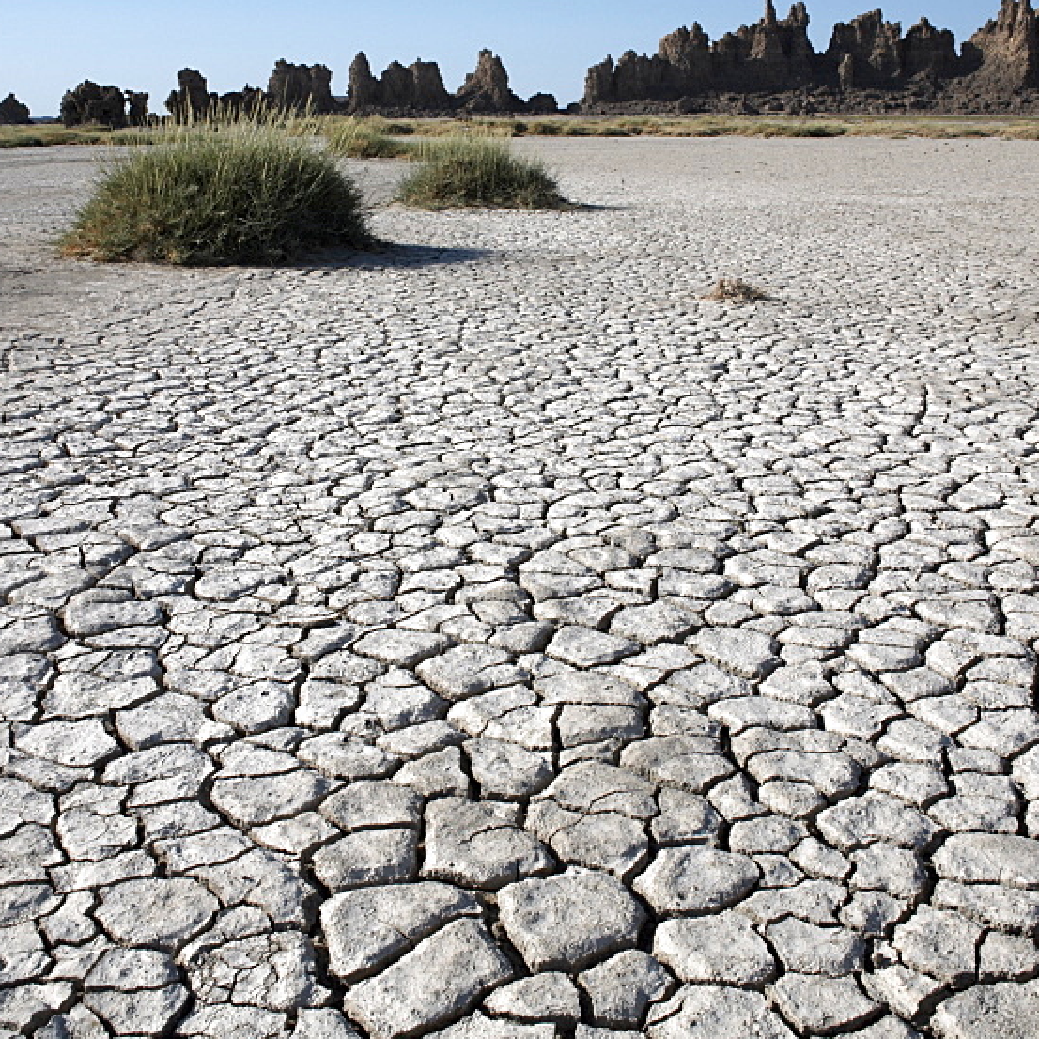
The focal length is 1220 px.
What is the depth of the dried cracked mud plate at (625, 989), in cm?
202.0
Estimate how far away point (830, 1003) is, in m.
1.963
